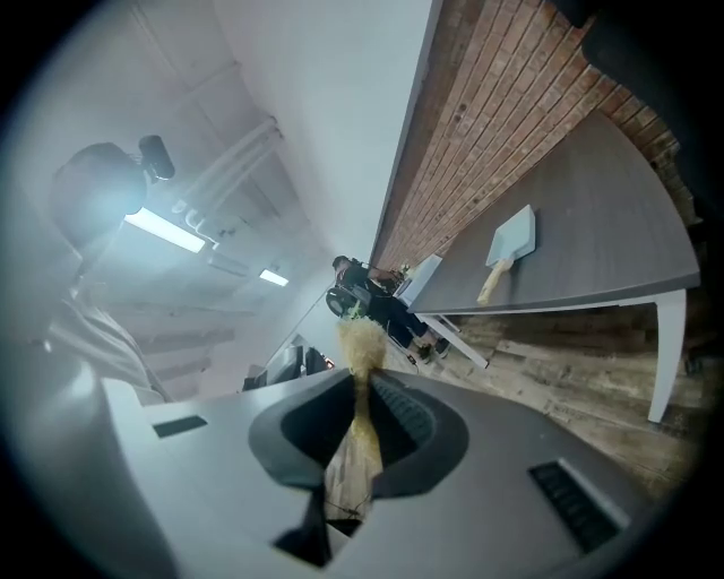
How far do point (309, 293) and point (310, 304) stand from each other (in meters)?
0.33

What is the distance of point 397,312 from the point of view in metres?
1.76

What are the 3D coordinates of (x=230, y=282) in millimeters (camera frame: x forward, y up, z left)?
(3094, 78, 2763)

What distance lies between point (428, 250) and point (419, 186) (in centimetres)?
77.9

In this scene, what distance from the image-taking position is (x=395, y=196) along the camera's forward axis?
1418 millimetres

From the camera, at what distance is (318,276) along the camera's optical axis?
4799mm

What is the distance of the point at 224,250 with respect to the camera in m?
2.16

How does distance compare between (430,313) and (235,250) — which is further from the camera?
(235,250)

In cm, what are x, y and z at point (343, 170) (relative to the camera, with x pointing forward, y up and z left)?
(136.5, 104.5, 16.0)

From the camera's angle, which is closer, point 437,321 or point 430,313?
point 430,313

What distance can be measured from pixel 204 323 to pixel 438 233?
15.957 ft

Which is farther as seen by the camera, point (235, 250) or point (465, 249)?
point (235, 250)

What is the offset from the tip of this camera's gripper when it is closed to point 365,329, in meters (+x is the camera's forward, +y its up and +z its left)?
(0.010, 0.022, -0.010)

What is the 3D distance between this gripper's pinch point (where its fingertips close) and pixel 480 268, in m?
0.63

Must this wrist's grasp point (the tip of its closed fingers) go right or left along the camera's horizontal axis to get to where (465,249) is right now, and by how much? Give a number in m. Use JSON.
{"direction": "right", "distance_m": 0.570}

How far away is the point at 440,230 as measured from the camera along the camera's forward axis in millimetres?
1384

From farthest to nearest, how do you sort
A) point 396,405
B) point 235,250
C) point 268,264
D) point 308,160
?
point 268,264
point 235,250
point 308,160
point 396,405

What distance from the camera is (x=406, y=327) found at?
185.0 cm

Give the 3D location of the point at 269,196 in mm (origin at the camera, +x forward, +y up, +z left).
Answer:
(2239, 1362, 1384)

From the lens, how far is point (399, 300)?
1.77 metres

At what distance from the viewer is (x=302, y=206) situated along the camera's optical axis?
299.9cm

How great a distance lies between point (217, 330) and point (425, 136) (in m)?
5.75

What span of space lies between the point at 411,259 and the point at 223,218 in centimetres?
259.2

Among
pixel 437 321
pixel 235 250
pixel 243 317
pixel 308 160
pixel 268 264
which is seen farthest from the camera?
pixel 243 317

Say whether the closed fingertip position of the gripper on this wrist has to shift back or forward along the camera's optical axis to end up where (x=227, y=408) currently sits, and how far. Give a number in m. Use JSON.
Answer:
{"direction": "back", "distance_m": 0.059}

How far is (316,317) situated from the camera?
465.0 cm

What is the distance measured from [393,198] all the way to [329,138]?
0.75m
